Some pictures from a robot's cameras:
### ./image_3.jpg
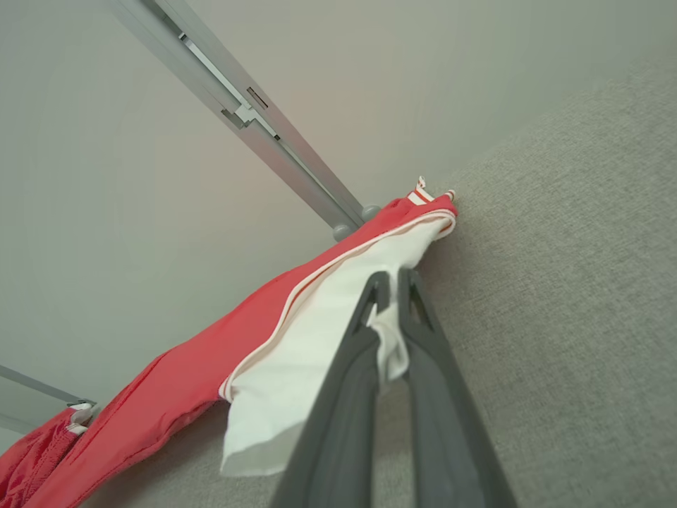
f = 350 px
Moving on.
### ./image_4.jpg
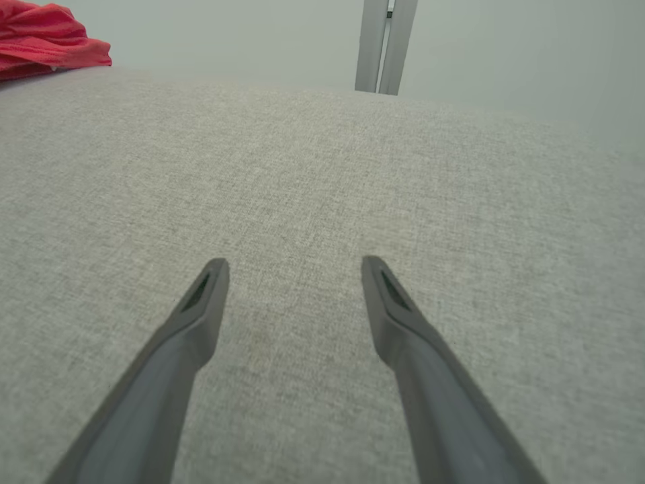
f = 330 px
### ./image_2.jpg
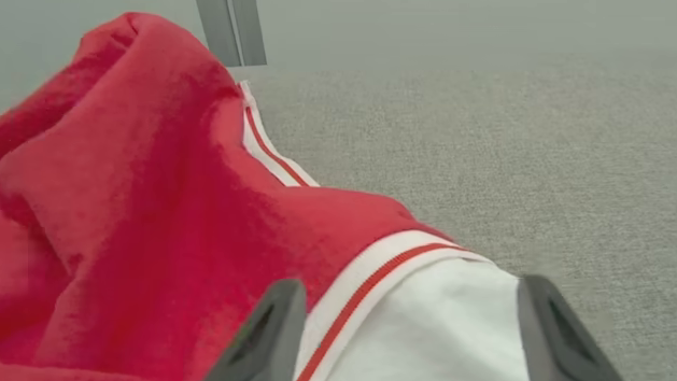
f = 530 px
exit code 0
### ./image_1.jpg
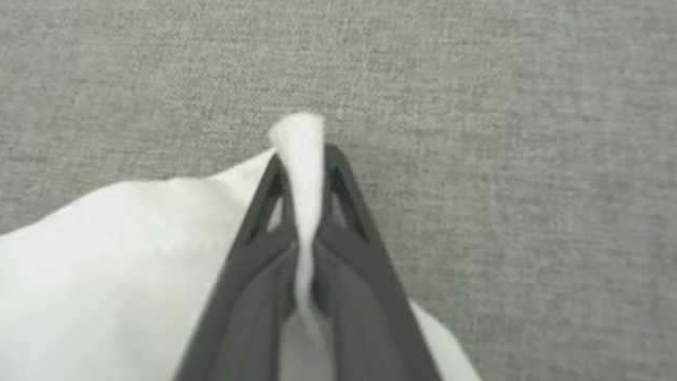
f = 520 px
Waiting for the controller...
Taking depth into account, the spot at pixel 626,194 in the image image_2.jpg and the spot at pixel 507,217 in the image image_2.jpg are 68 millimetres apart.
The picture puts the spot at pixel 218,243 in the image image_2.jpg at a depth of 202 millimetres.
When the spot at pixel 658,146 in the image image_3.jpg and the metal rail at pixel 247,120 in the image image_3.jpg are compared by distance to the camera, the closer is the spot at pixel 658,146 in the image image_3.jpg.
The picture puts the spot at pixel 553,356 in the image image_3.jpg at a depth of 139 millimetres.
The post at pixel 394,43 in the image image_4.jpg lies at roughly 535 millimetres from the camera.
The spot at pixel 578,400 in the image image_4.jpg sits 104 millimetres from the camera.
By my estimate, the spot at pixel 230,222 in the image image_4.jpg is 146 millimetres from the camera.
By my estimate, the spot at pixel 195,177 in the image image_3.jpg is 612 millimetres from the camera.
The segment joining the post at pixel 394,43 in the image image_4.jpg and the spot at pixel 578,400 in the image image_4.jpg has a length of 564 millimetres.
